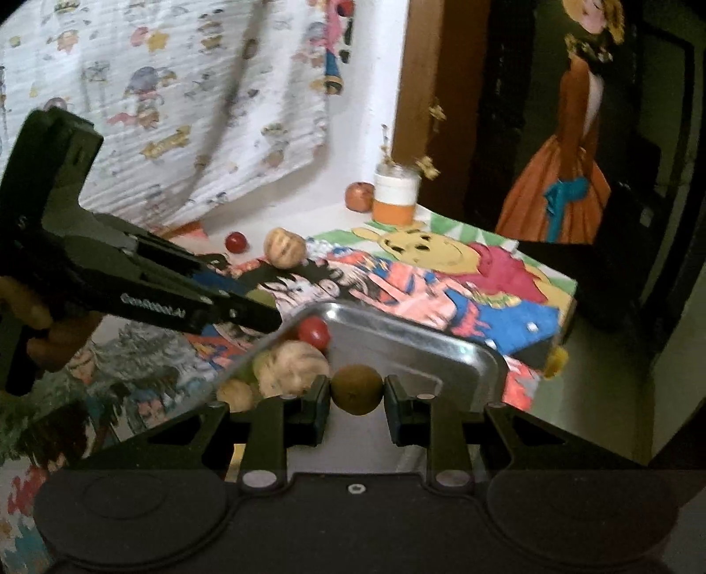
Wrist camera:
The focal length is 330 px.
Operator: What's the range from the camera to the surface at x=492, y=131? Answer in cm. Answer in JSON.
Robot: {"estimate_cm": 67.9}
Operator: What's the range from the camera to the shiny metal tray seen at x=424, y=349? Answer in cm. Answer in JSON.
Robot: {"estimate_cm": 29.8}
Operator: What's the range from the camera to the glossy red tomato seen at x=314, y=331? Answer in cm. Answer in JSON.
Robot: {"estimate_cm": 28.2}
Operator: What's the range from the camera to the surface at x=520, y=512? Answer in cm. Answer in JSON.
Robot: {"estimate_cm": 4.2}
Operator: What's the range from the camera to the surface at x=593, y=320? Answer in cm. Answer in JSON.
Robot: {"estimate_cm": 152.9}
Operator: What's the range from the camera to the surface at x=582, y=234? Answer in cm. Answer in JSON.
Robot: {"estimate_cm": 99.5}
